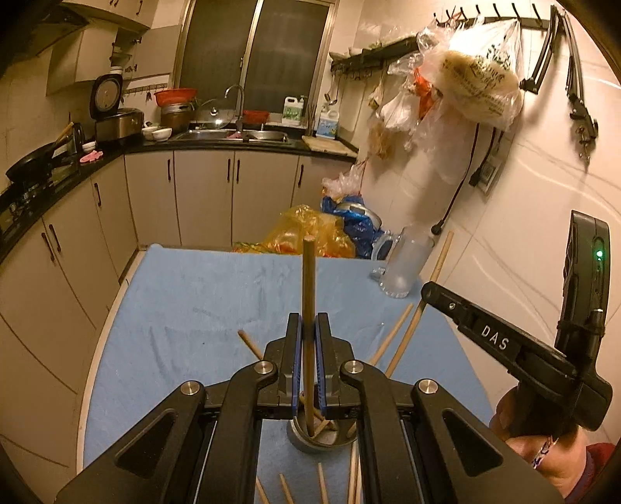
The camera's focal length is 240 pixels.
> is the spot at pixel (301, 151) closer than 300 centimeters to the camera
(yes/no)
Yes
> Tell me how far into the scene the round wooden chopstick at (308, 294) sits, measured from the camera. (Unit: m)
0.11 meters
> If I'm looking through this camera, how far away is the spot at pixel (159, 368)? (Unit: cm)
28 centimeters
